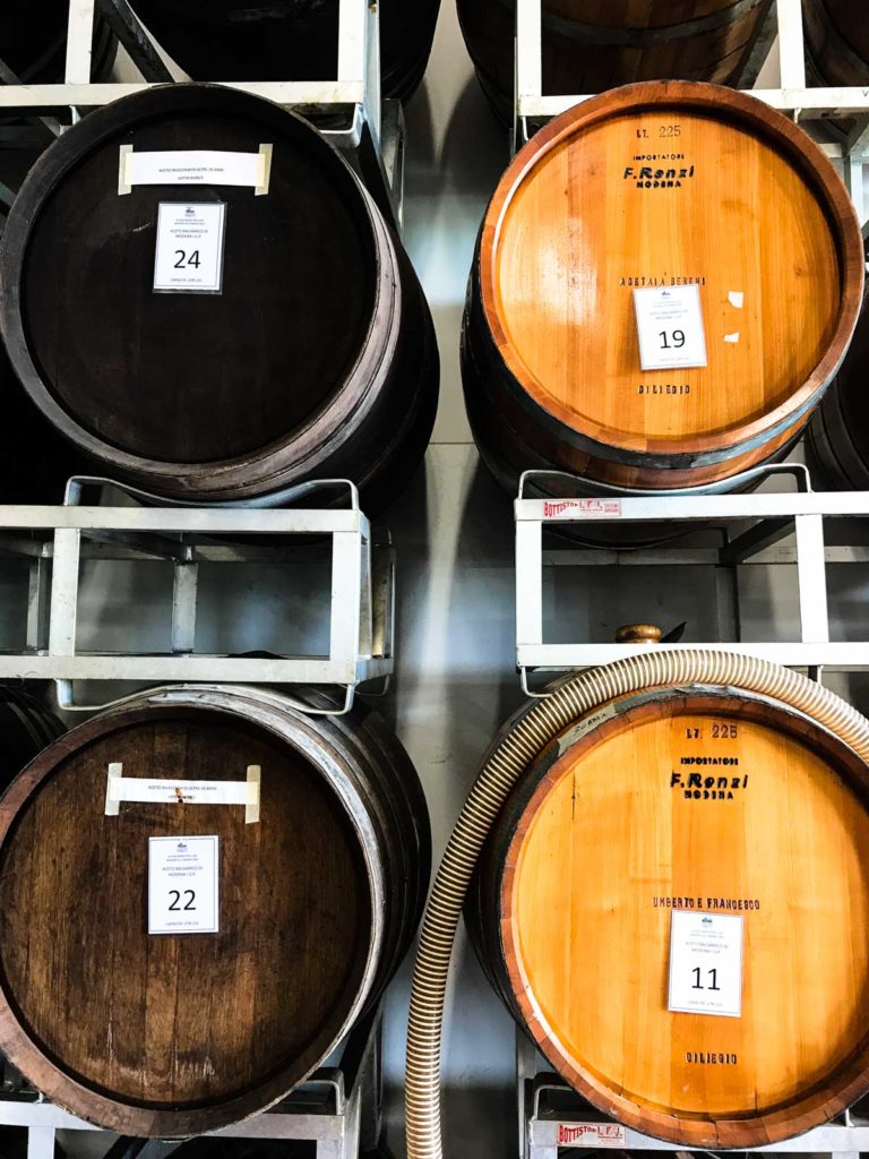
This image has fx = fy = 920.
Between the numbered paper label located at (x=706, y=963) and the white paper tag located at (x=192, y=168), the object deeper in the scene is the white paper tag.
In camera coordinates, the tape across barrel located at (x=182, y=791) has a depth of 4.6 ft.
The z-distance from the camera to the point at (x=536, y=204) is 4.7 ft.
